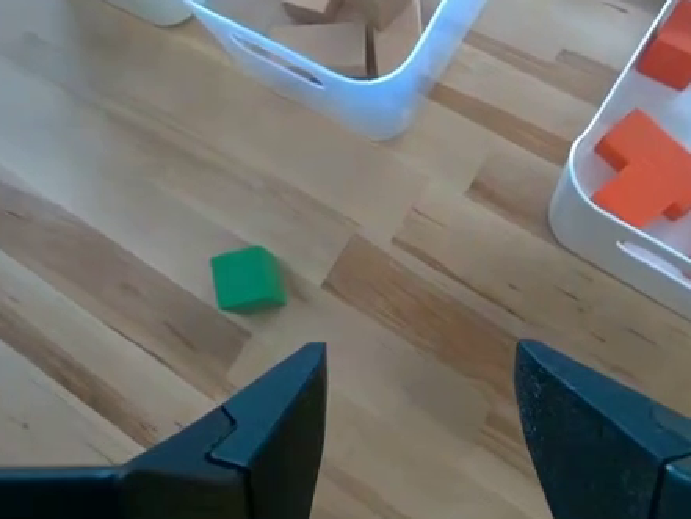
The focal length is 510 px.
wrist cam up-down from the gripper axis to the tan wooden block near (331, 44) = Up by 7.8 cm
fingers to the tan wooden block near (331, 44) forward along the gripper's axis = 24.4 cm
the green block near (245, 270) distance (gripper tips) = 18.6 cm
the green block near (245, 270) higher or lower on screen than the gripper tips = Higher
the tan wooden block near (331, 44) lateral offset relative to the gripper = Left by 3.9 cm
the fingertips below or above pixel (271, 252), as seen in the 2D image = Below
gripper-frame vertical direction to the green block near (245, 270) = Down
